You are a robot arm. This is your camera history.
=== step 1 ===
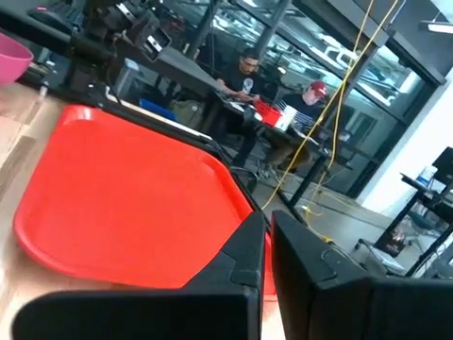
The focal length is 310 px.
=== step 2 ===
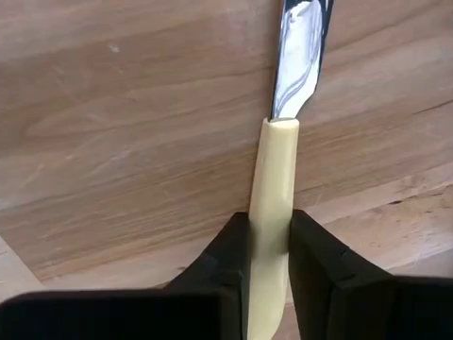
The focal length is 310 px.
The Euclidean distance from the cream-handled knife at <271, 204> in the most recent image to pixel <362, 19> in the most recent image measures 5 cm.
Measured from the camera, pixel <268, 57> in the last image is 7 cm away.
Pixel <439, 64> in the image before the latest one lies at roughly 440 cm from the camera.
